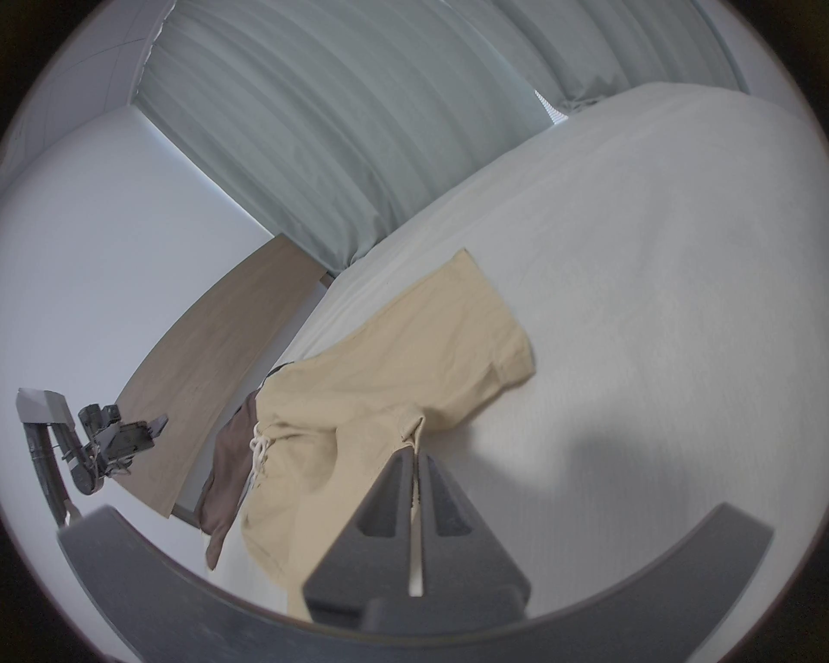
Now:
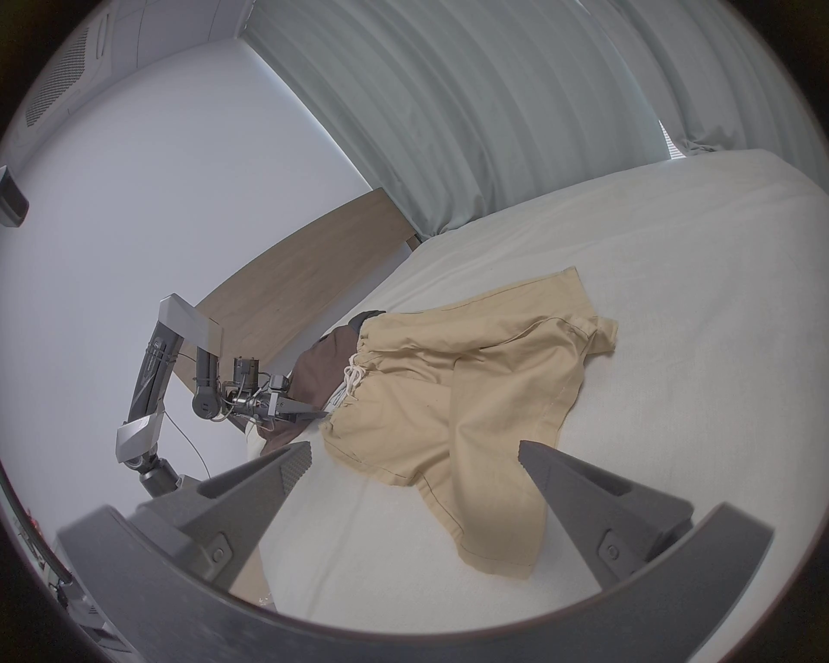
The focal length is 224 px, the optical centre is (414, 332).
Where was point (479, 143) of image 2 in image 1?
[365, 165]
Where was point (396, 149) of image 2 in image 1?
[287, 191]
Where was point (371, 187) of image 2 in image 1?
[272, 234]
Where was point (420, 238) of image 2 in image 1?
[332, 275]
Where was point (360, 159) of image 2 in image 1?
[255, 208]
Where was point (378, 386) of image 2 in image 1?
[282, 457]
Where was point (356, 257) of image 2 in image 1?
[268, 310]
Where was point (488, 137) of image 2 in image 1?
[372, 155]
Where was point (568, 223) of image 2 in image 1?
[459, 211]
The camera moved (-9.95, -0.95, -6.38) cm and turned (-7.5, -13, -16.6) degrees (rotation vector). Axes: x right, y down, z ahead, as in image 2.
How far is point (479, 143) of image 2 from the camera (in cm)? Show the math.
Same point in image 1: (365, 165)
Lens distortion: too large to triangulate
Depth ≈ 87.9 cm
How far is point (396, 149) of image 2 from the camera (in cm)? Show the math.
Same point in image 1: (287, 191)
Lens distortion: too large to triangulate
Depth ≈ 107.4 cm
